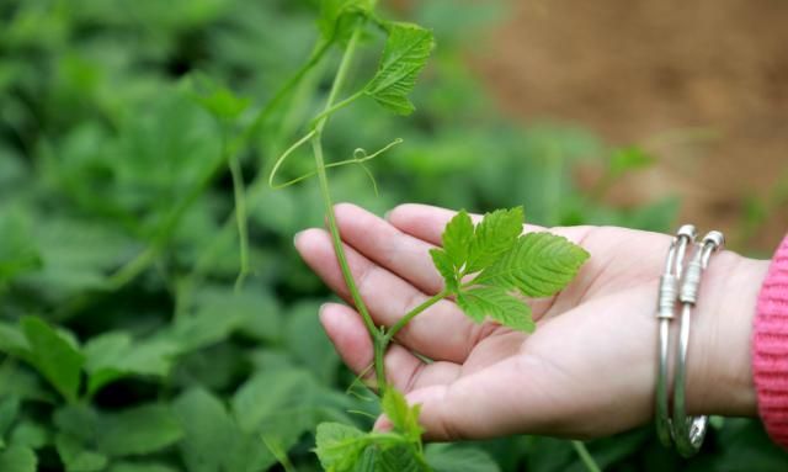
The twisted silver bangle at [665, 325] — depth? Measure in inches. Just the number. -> 16.4
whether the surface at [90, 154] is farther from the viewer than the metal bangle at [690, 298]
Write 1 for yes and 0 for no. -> 1
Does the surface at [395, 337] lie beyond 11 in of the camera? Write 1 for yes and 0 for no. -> 1
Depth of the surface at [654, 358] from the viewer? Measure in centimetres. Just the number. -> 41.8
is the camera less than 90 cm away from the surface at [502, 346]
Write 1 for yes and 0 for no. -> 1
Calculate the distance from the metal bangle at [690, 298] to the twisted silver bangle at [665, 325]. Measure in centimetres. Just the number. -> 1.2
